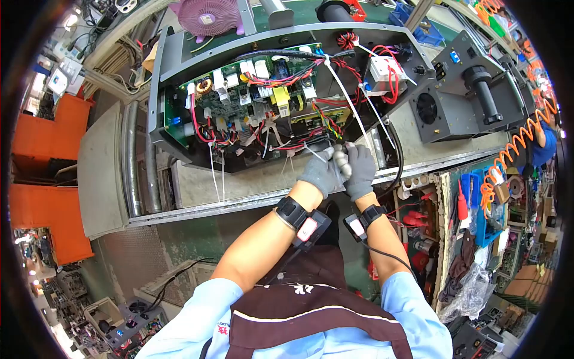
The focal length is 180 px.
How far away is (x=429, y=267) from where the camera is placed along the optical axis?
85.7 cm

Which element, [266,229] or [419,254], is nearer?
[266,229]

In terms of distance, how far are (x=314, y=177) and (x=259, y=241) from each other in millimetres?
148

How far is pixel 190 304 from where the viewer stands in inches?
7.50

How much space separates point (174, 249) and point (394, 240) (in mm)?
1695

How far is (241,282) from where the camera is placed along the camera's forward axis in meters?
0.257

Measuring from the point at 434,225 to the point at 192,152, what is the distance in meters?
1.176

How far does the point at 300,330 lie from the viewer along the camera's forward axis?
151 mm

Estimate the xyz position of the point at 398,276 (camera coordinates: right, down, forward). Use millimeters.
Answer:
(216, 178, 280)

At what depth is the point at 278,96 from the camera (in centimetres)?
22.5

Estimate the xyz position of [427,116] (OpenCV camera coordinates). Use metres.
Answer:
(0.488, -0.240, 0.475)

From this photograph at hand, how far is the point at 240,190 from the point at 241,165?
0.260 feet

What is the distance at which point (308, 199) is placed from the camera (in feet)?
1.049

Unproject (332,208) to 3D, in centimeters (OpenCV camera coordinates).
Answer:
(31.8, 16.6, 127.7)

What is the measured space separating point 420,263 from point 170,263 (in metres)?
2.047

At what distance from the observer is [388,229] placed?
0.368 m

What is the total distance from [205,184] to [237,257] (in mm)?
375

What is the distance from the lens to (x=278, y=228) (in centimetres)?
29.8

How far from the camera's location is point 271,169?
57.2 centimetres
